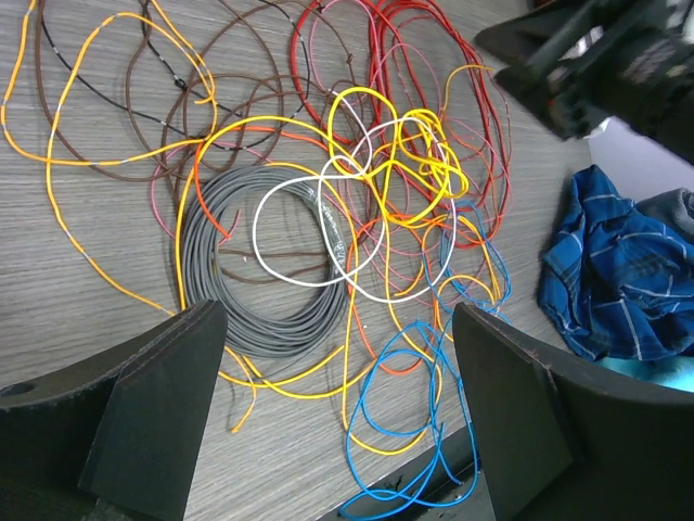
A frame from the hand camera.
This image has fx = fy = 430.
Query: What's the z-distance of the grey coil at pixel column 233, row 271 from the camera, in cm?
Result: 25.9 cm
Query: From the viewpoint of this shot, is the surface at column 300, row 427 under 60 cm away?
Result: Yes
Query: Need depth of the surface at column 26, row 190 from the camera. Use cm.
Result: 20.0 cm
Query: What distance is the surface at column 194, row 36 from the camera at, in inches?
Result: 10.4 in
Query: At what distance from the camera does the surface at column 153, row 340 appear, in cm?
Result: 10.4 cm
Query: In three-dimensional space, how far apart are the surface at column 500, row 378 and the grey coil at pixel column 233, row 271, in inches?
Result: 7.4 in
